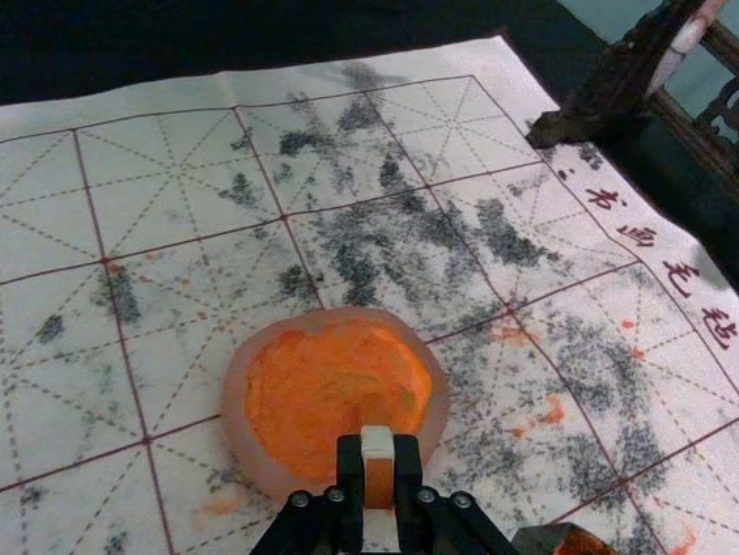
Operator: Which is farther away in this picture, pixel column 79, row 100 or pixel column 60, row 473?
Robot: pixel column 79, row 100
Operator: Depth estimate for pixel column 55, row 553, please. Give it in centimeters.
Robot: 18.7 cm
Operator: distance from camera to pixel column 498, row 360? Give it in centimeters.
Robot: 27.0 cm
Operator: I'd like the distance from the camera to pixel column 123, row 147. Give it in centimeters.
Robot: 30.3 cm
